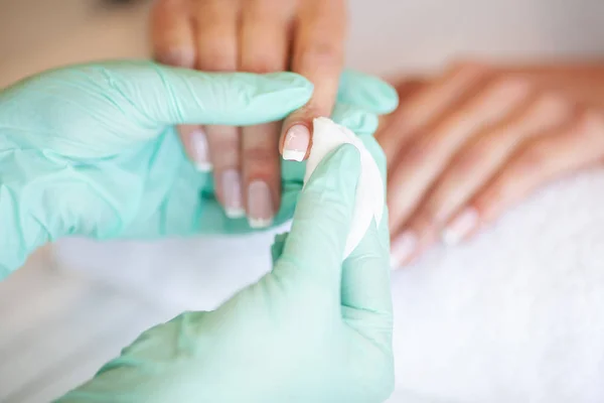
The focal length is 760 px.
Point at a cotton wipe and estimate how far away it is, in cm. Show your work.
Location: (365, 179)
Opposite edges: (324, 118), (369, 225)
Span in the image = √((369 − 324)² + (225 − 118)²) = 116 px
Real span ≈ 4.6 cm
Distance = focal length × real span ÷ span in the image = 760 × 4.6 ÷ 116 = 30.1 cm
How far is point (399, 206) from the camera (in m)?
0.372
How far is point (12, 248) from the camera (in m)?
0.301
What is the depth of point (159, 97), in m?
0.308
